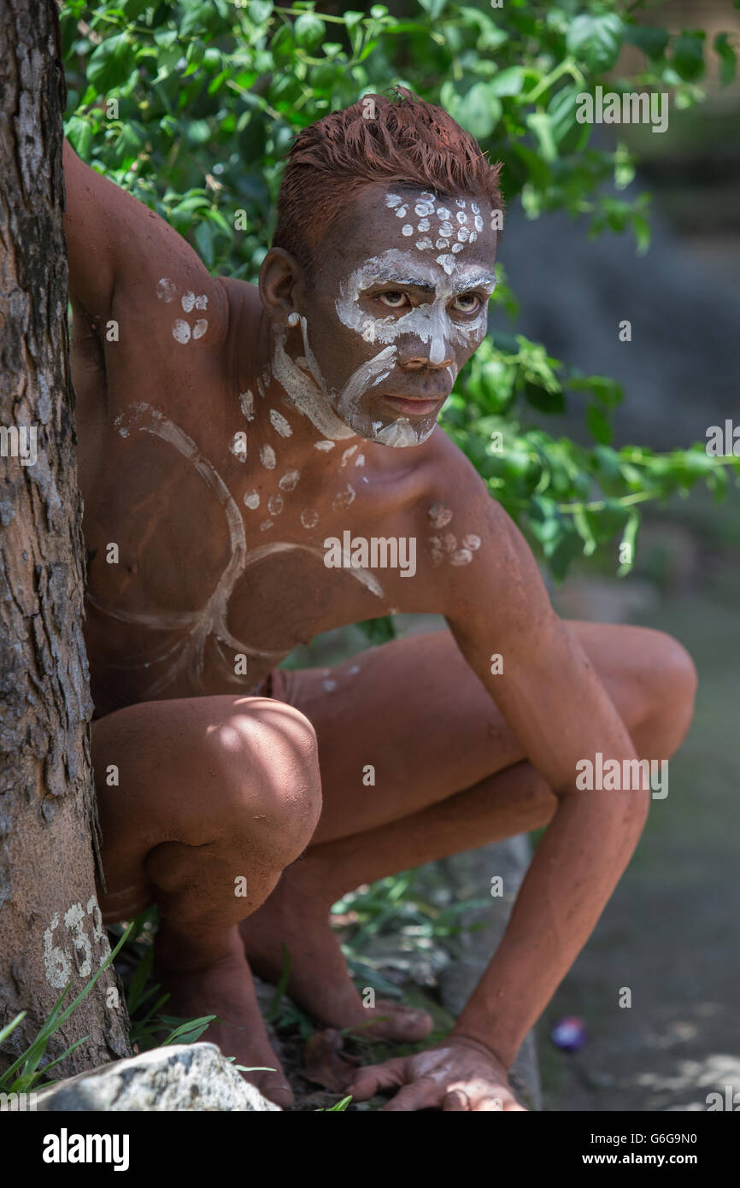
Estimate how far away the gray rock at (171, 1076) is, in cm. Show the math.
Edge pixels: (36, 1107), (277, 1107)
True size ≈ 28.7 cm
Size in the image = 277 − 36 = 241 px
Focal length ≈ 1360 px
Distance = focal length × true size ÷ size in the image = 1360 × 28.7 ÷ 241 = 162.0 cm
